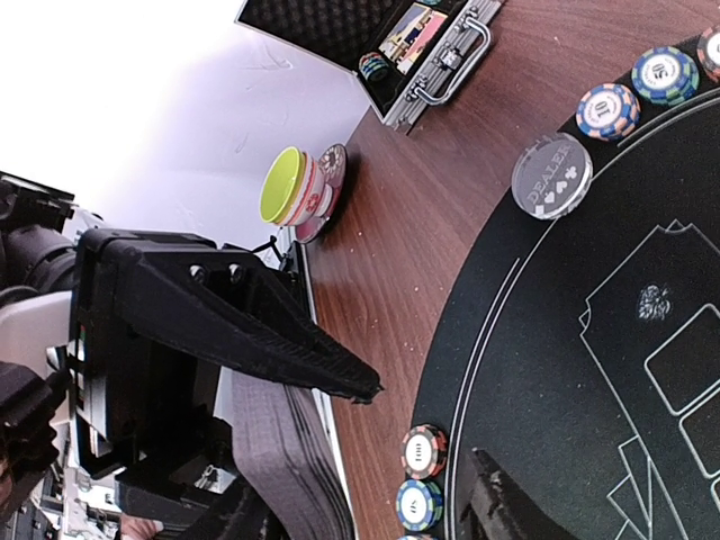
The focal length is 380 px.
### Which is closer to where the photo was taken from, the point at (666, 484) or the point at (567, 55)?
The point at (666, 484).

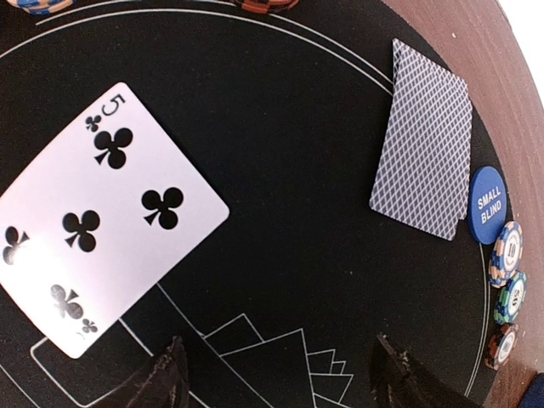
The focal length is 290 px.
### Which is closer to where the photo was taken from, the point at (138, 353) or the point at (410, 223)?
The point at (138, 353).

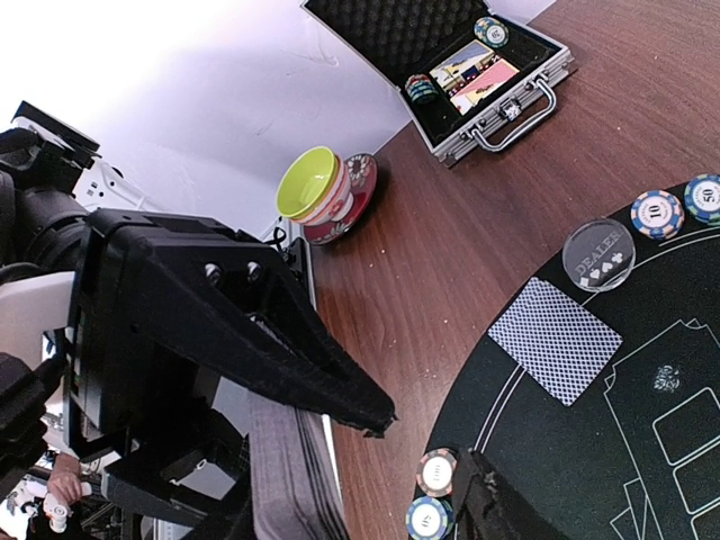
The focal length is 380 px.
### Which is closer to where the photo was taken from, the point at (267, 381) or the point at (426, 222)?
The point at (267, 381).

